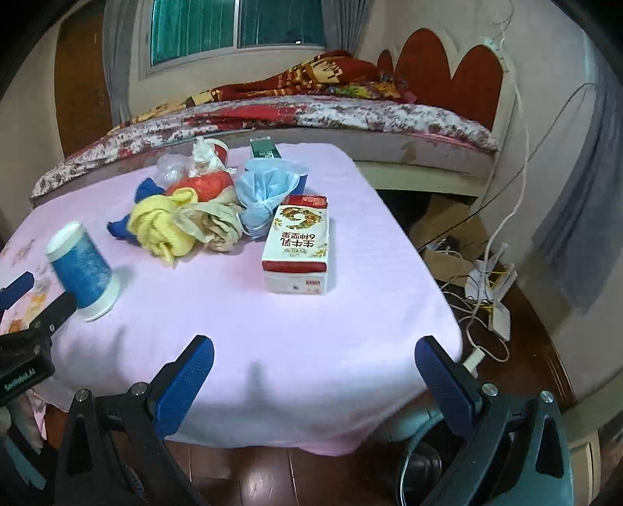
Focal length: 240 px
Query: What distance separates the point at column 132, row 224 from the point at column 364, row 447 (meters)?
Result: 0.603
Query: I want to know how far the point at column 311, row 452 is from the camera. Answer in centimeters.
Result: 41.1
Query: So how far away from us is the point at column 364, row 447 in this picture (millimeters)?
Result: 430
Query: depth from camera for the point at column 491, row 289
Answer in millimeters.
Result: 735
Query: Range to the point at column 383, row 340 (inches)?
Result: 6.6
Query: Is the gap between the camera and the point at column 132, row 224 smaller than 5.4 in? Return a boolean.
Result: false
